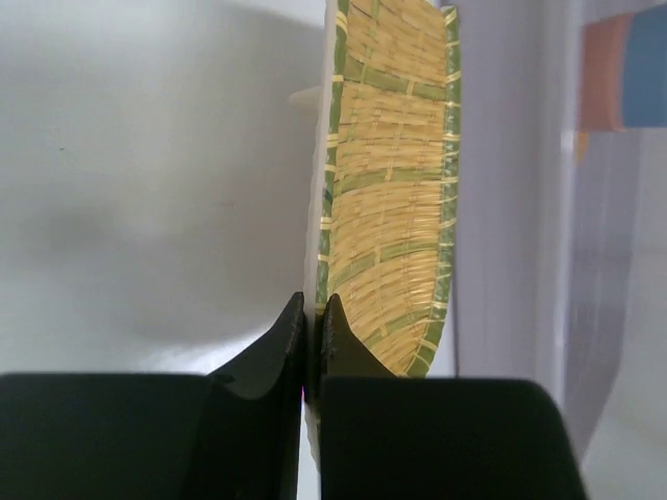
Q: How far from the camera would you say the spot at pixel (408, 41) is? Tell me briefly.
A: The spot at pixel (408, 41) sits 18.8 cm from the camera.
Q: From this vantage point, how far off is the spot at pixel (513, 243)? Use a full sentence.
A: The camera depth at the spot at pixel (513, 243) is 34.7 cm.
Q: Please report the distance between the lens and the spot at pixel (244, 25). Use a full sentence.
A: Seen from the camera, the spot at pixel (244, 25) lies at a depth of 21.4 cm.
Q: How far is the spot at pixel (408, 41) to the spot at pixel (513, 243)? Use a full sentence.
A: The distance separating the spot at pixel (408, 41) and the spot at pixel (513, 243) is roughly 21.8 cm.
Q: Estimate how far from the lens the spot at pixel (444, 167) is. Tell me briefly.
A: The spot at pixel (444, 167) sits 23.0 cm from the camera.
